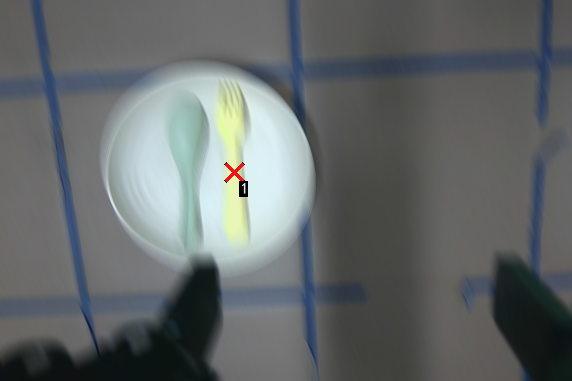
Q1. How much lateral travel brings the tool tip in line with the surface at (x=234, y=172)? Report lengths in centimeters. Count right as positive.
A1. -10.4

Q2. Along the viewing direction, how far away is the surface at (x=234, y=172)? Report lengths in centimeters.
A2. 45.2

